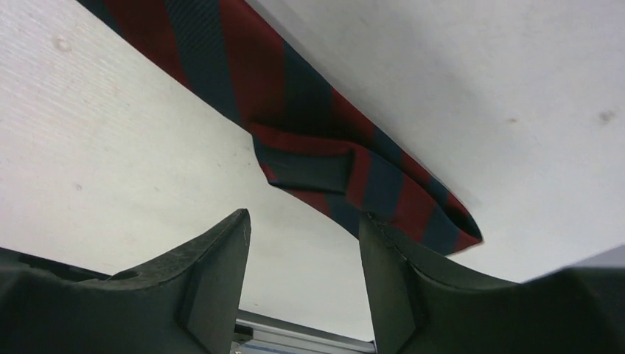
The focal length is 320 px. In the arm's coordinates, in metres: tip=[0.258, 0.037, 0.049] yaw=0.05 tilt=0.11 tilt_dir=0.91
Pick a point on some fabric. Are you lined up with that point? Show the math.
Fabric: at (331, 158)
Going straight down, the gripper lands at: (300, 177)
Error right in the picture ≈ 0.015 m
Error up in the picture ≈ 0.016 m
Picture right, in the arm's axes = (cos(yaw), sin(yaw)) = (cos(0.05), sin(0.05)) = (0.999, 0.050)
Picture up, in the arm's axes = (-sin(yaw), cos(yaw)) = (-0.050, 0.999)
Move = error right × picture right + error up × picture up = 0.015 × (0.999, 0.050) + 0.016 × (-0.050, 0.999) = (0.014, 0.017) m
Target = tip + move = (0.258, 0.037) + (0.014, 0.017) = (0.272, 0.054) m
Distance to move = √(0.014² + 0.017²) = 0.022 m
Lined up (within 0.02 m)? 0.022 ≥ 0.02, so no
